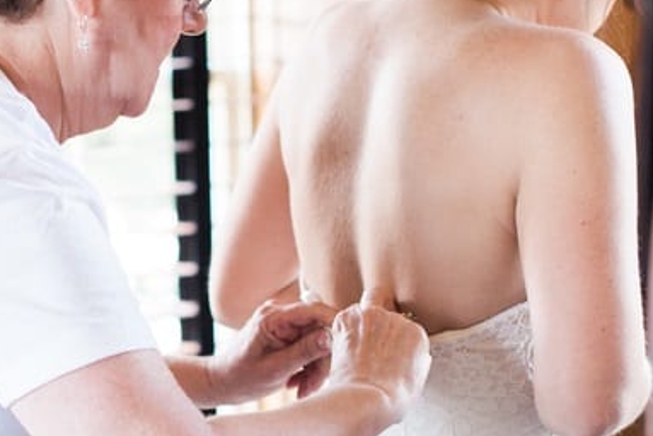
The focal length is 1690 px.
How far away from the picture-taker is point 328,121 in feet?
5.04

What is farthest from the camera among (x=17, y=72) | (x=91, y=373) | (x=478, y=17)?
(x=478, y=17)

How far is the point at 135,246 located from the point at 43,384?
1739 mm

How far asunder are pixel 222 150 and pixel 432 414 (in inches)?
55.4

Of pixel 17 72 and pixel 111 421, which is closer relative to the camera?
pixel 111 421

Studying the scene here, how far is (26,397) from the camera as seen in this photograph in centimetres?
103

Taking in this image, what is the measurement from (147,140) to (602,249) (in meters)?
1.52

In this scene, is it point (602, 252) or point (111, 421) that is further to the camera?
point (602, 252)

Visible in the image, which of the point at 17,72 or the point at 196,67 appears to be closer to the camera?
the point at 17,72

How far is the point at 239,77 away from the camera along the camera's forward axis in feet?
9.24

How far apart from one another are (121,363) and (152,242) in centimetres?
174

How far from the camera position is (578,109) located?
4.44ft

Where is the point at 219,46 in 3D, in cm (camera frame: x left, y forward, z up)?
(18, 281, 28)

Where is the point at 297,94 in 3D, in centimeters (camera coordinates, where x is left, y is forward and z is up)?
(3, 159, 12)

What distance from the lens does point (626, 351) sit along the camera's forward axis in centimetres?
137

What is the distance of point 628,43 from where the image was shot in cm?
268

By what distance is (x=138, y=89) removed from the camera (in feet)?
4.02

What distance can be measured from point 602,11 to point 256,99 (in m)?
1.33

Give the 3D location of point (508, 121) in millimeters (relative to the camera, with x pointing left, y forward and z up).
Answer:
(-147, 1380, 78)

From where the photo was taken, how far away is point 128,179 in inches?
109

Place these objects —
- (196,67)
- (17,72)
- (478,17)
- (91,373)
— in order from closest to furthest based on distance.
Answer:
1. (91,373)
2. (17,72)
3. (478,17)
4. (196,67)

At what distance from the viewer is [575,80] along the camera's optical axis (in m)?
1.36

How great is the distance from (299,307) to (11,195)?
0.48m
